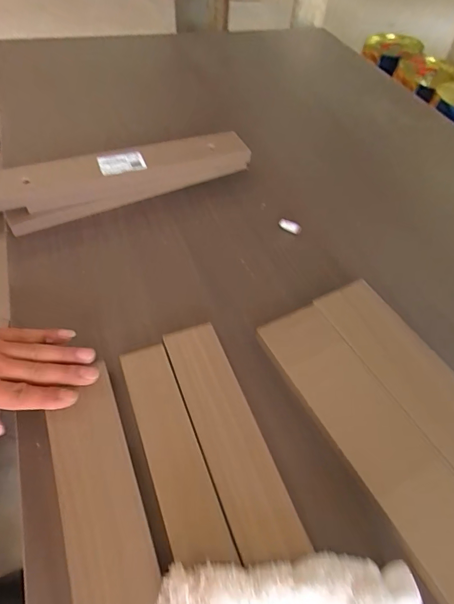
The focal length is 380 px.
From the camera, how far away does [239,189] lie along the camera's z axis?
0.618 metres

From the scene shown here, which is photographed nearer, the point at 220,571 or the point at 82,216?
the point at 220,571

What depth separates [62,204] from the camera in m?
0.500

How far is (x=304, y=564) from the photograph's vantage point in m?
0.277

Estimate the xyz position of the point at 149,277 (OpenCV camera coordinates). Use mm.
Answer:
(-99, -31, 482)

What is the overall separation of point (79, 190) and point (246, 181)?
270mm

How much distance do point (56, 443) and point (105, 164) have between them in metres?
0.363

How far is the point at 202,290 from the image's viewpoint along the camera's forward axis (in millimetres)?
482

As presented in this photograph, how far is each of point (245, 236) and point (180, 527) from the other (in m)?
0.366

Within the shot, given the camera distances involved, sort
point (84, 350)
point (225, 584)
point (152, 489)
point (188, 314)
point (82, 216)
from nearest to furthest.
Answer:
point (225, 584), point (152, 489), point (84, 350), point (188, 314), point (82, 216)

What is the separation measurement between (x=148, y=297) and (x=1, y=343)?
166 millimetres

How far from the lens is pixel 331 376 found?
387 mm

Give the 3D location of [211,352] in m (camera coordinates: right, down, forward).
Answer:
(-0.016, 0.053, 0.394)

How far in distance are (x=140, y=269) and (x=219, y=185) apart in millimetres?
217

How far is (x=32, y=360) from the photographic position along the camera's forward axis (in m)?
0.343

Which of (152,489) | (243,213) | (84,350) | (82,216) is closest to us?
(152,489)

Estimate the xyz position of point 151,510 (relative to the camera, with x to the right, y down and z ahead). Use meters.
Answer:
(-0.063, 0.173, 0.312)

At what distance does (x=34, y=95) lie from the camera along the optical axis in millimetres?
953

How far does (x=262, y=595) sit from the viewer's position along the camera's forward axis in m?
0.253

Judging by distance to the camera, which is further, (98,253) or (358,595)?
(98,253)

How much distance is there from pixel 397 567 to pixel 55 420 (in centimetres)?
29.7

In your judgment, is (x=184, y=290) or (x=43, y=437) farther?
(x=184, y=290)

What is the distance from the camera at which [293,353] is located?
398 mm
